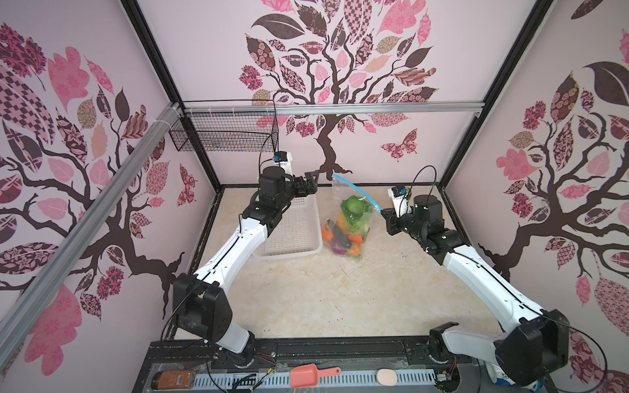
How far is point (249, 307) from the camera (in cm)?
86.9
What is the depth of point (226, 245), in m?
0.506
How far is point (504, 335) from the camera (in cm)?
50.1
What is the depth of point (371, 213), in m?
0.842
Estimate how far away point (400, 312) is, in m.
0.848
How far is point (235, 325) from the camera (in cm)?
58.1
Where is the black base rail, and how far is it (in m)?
(417, 354), 0.748 m
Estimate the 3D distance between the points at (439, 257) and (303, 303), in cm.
51.7
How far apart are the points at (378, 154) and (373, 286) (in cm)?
61.6
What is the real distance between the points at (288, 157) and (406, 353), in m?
0.715
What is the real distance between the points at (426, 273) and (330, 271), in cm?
37.6
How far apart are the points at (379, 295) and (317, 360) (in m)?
0.304
